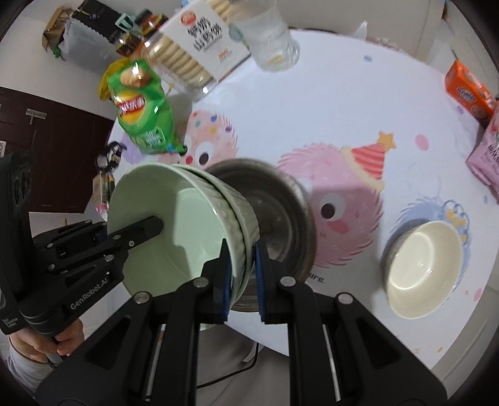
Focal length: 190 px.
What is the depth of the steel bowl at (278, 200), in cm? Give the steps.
True size ≈ 13.8 cm
Edges: (238, 158), (313, 260)
Size in the image = √((313 - 238)² + (260 - 158)²) = 127 px
Distance = focal length · true size / size in the image = 190 · 13.8 / 127 = 20.6 cm
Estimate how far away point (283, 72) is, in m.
0.260
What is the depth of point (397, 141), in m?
0.185
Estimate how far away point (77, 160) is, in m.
1.358
